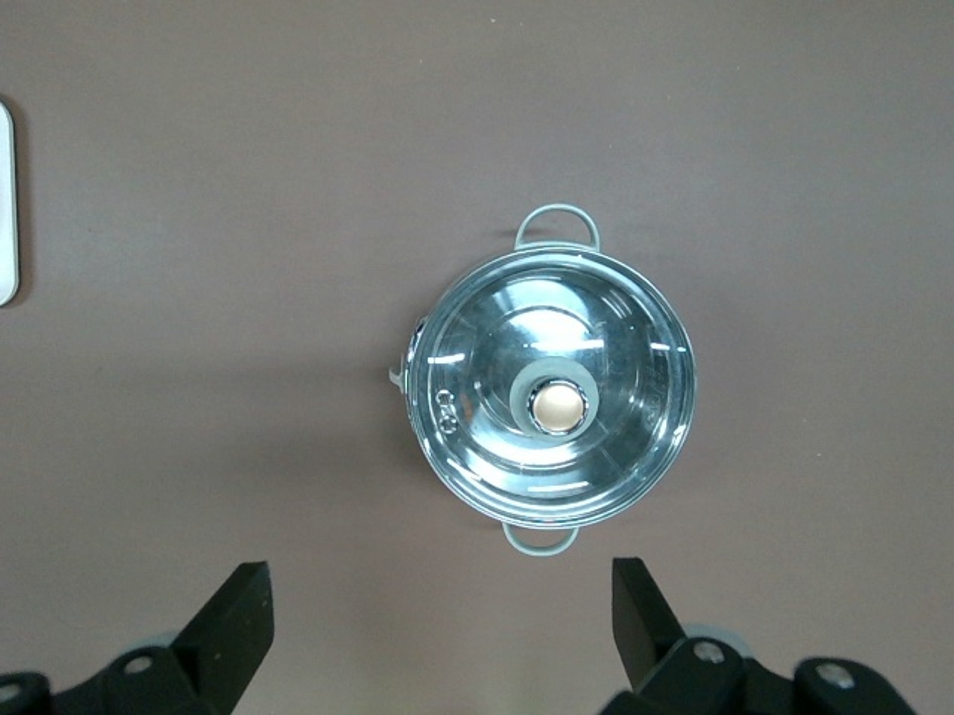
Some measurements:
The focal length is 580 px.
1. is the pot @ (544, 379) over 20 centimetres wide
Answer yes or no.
Yes
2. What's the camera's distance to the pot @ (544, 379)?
0.442 metres
